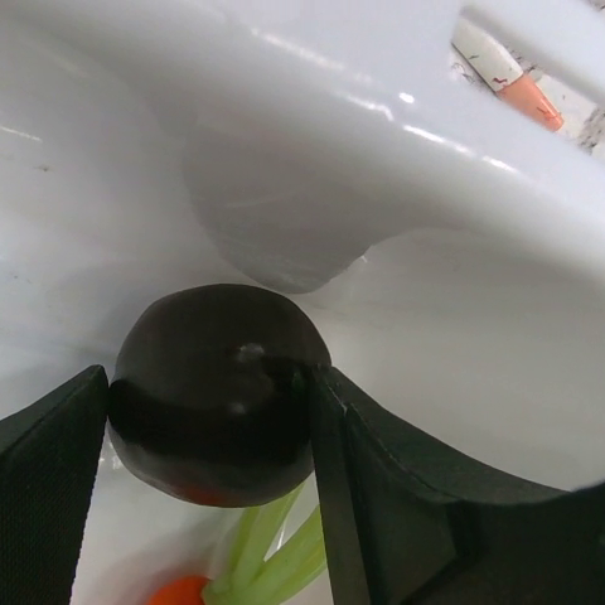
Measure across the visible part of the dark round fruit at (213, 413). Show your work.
Physical span ~ 5.9 cm
Endpoints: (199, 503), (235, 286)
Span in the image = sqrt((235 - 199)**2 + (503 - 286)**2) = 220 px
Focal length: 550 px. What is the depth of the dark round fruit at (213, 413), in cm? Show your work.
Distance = focal length * physical span / span in the image = 550 * 5.9 / 220 = 14.8 cm
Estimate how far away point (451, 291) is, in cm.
22.7
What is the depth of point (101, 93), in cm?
17.0
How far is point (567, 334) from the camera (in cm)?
25.3
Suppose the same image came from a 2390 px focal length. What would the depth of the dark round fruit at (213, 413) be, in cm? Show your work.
Distance = focal length * physical span / span in the image = 2390 * 5.9 / 220 = 64.1 cm
